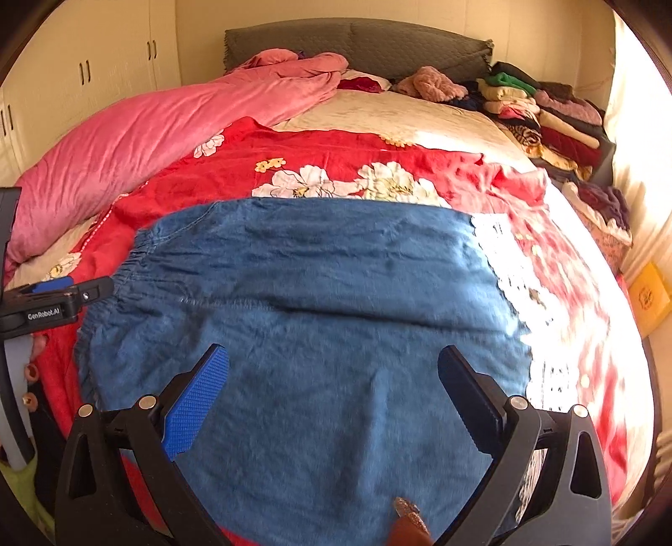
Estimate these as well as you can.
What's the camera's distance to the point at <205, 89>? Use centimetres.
51.0 cm

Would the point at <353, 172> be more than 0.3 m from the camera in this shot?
yes

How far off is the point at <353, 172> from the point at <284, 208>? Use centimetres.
15.3 cm

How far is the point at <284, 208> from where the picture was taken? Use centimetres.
30.4 cm

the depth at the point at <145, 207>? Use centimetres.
33.3 cm

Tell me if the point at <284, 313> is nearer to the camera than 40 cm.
yes

